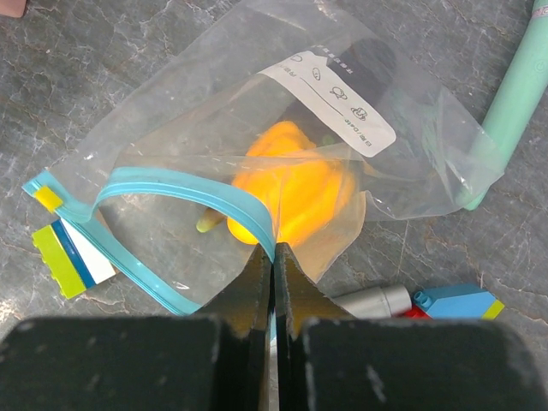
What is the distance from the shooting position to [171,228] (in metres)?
0.34

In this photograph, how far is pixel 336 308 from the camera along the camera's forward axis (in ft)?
0.27

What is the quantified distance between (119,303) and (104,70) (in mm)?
215

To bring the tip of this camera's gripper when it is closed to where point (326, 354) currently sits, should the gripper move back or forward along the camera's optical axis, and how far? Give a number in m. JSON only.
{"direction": "back", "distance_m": 0.117}

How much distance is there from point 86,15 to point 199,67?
0.11m

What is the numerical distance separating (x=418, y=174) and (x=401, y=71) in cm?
9.4

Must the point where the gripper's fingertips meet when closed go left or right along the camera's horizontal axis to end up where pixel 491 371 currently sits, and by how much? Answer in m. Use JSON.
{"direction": "right", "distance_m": 0.019}

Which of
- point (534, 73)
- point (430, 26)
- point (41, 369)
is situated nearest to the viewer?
point (41, 369)

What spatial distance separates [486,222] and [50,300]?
41.1 cm

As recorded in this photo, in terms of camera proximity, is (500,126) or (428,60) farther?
(428,60)

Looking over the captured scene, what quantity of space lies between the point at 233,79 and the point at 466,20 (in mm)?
217

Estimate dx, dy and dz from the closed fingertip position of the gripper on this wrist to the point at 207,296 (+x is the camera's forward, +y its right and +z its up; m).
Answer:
(0.193, -0.061, -0.067)

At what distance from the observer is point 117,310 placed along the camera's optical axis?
344 mm

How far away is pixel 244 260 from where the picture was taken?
34.2 centimetres

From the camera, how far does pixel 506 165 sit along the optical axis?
334mm

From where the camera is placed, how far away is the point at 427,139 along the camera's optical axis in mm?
326

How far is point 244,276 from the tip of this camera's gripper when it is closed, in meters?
0.04

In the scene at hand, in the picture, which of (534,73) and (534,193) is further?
(534,193)

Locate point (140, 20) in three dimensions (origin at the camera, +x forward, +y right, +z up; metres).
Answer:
(0.335, -0.121, 0.168)

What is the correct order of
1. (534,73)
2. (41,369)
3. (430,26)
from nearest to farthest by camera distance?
1. (41,369)
2. (534,73)
3. (430,26)

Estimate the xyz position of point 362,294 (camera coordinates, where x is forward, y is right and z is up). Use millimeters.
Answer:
(323, 78, -78)

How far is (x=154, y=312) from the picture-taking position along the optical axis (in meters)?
0.34

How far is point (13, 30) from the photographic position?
1.107ft

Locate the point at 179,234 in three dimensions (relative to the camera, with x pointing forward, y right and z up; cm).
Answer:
(34.1, -8.7, -2.6)

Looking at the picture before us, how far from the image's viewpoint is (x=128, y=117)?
337mm

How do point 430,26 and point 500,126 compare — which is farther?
point 430,26

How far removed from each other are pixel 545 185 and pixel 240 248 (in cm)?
28.6
